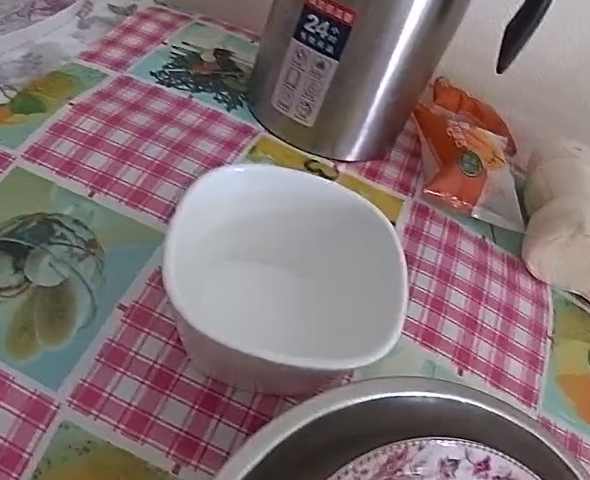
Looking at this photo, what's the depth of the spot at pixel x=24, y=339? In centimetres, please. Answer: Roughly 23.9cm from the viewpoint.
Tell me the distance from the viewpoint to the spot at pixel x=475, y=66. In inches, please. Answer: It's about 18.8in away.
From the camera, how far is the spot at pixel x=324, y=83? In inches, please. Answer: Close to 13.9in.
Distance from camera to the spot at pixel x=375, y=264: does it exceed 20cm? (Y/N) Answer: Y.
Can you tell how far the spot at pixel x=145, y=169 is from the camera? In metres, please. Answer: It's roughly 0.332m from the lens.
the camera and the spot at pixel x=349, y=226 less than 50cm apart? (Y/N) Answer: Y.
